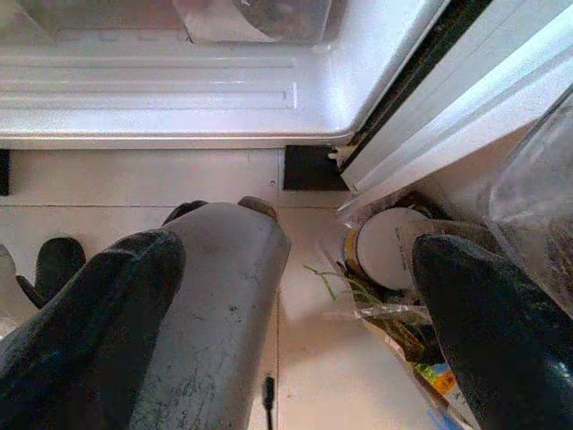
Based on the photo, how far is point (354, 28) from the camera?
0.401 meters

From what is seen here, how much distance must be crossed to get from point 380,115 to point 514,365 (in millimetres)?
320

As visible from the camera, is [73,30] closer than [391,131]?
No

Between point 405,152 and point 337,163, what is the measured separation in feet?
0.792

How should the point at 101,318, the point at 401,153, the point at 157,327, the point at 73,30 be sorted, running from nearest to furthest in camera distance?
the point at 101,318 → the point at 157,327 → the point at 401,153 → the point at 73,30

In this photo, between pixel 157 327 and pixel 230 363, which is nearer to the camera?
pixel 157 327

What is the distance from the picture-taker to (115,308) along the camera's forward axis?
0.065 m

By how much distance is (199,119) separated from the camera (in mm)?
461

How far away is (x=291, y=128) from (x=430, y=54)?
0.846 ft

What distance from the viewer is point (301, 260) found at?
567mm

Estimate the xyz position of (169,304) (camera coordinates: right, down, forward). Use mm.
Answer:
(-30, 24, 92)

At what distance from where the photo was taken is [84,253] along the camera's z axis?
562mm

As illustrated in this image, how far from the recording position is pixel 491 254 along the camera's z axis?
8.0 cm

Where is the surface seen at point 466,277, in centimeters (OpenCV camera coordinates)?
(3.8, 1.4, 7.7)

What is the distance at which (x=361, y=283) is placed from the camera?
492mm

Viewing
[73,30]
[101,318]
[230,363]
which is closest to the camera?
[101,318]

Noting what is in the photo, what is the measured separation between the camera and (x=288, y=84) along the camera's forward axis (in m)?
0.442

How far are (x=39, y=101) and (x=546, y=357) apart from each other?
560 mm

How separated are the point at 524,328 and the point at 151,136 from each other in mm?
477

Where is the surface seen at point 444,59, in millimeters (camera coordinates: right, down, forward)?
(85, -81, 194)

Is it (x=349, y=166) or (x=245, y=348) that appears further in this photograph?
(x=349, y=166)

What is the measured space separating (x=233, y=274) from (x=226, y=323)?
1.03 inches

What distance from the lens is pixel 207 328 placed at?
11.1 centimetres
